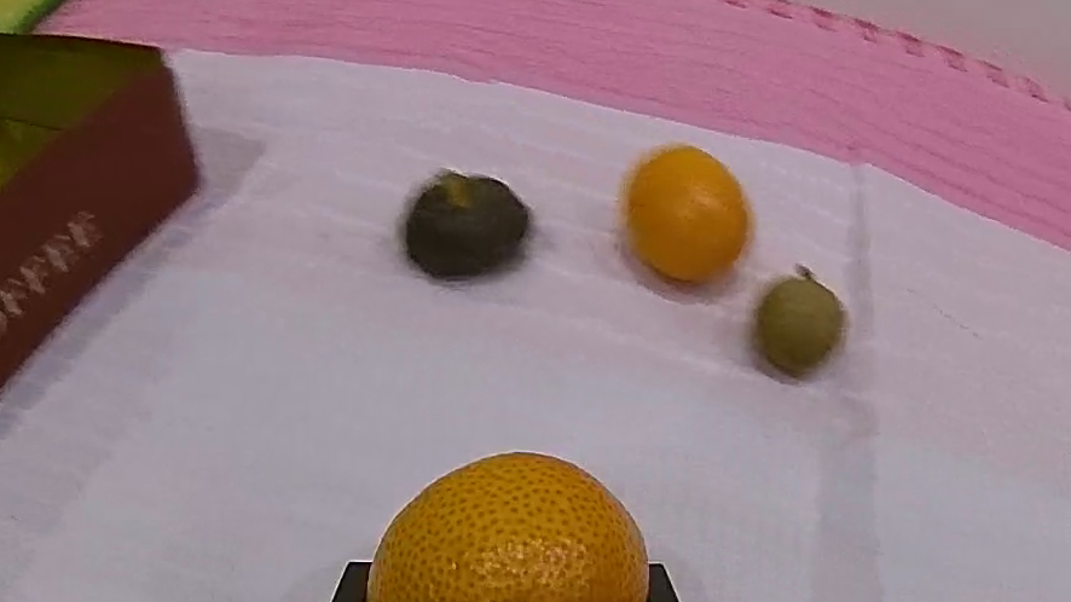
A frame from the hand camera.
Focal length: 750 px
the dark fruit @ [464, 225] width estimate:
1.4 inches
the small green fruit @ [800, 318] depth from viewpoint:
7.0 inches
real distance the orange @ [511, 574] to the dark fruit @ [464, 225]:
4.8 inches
